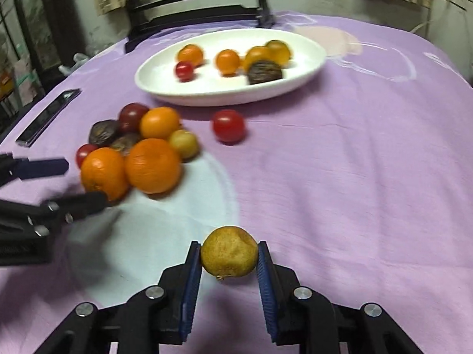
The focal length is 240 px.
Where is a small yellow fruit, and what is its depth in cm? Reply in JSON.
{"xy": [228, 253], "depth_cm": 10.7}
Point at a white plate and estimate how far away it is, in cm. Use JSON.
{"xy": [239, 92], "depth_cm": 20.4}
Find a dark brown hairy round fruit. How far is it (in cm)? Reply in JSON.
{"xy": [262, 71], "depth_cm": 23.4}
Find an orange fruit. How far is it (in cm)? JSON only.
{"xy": [152, 163], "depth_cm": 16.6}
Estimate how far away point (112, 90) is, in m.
0.337
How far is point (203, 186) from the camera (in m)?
0.185
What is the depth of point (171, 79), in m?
0.304
